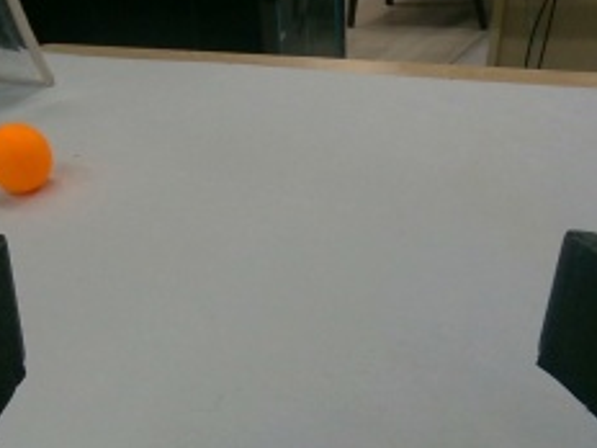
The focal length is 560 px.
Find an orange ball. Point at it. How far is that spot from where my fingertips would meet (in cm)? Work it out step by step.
Where the fingertips would meet: at (284, 310), depth: about 11.2 cm
Orange ball: at (16, 153), depth: about 31.7 cm
Ahead = object depth - fingertip depth = 31.7 - 11.2 = 20.5 cm
Right of the fingertips: about -13.6 cm
Down from the fingertips: about -7.4 cm
Total distance = sqrt(ahead^2 + right^2 + down^2) = sqrt(20.5^2 + (-13.6)^2 + (-7.4)^2) = 25.7 cm
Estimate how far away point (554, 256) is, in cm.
21.2
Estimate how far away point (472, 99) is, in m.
0.360
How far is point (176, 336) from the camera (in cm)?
21.0
